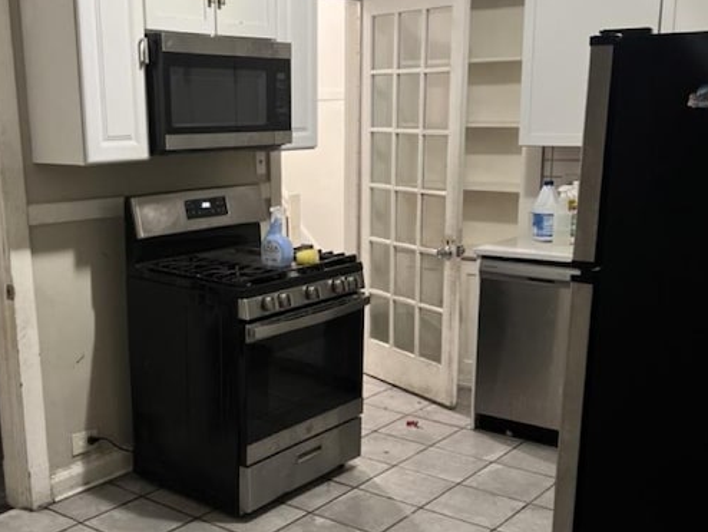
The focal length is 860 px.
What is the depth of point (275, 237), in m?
3.256
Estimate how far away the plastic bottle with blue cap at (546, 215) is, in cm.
391.6
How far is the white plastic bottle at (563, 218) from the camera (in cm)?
391.6
